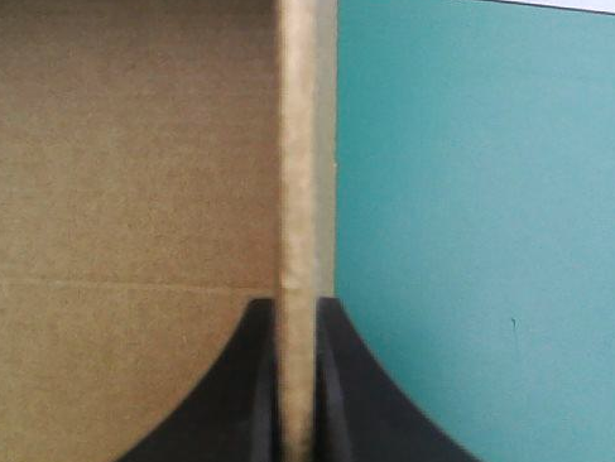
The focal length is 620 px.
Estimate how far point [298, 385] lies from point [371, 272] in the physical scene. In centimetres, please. Approx. 28.4 cm.
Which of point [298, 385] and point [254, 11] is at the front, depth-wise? Point [298, 385].
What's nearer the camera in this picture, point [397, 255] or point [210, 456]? Point [210, 456].
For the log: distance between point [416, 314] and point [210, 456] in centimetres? Approx. 29.7 cm.
